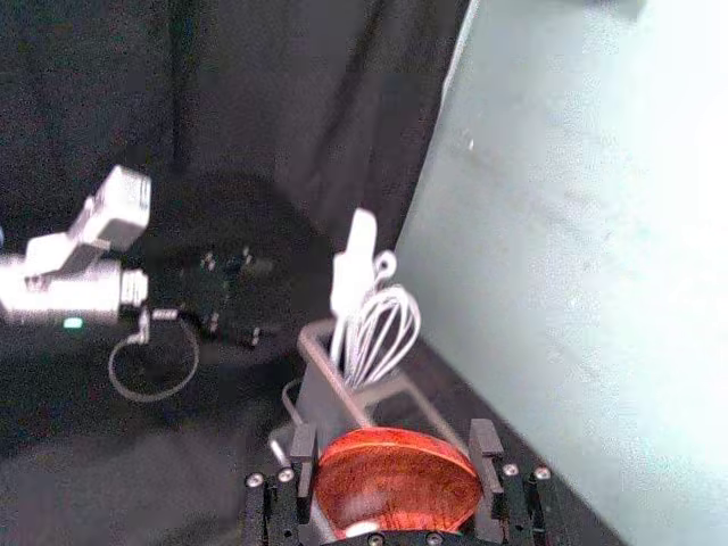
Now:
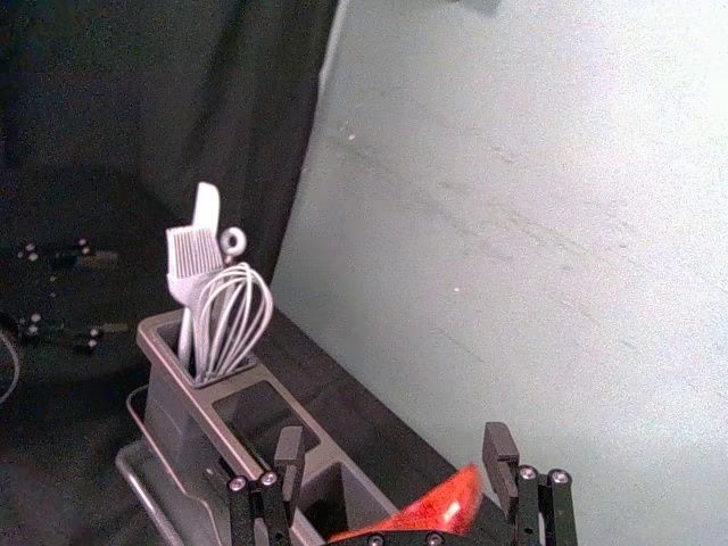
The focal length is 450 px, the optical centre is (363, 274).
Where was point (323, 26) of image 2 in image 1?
[450, 37]
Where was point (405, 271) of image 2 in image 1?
[520, 279]
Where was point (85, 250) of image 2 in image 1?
[248, 259]
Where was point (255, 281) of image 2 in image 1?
[408, 307]
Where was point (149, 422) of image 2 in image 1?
[299, 411]
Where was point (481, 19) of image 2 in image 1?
[622, 24]
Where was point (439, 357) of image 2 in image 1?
[552, 368]
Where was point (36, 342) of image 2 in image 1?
[214, 338]
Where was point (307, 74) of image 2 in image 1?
[431, 84]
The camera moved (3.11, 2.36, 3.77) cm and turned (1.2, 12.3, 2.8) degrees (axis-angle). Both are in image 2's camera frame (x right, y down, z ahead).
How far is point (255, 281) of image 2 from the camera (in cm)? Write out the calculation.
Match in image 1: (408, 307)
Lens distortion: small
Corrected for the turn = (408, 307) rotated by (-1.2, -12.3, -2.8) degrees = (313, 317)
Disparity in x = 313 - 255 = 58 px
Pixels from centre = 313 - 363 = -50 px
Depth = (focal length * move right - pixels from centre * move ahead) / disparity = (450 * 3.11 - (-50) * 3.77) / 58 = (1399.5 - (-188.5)) / 58 = 1588 / 58 = 27.4 cm
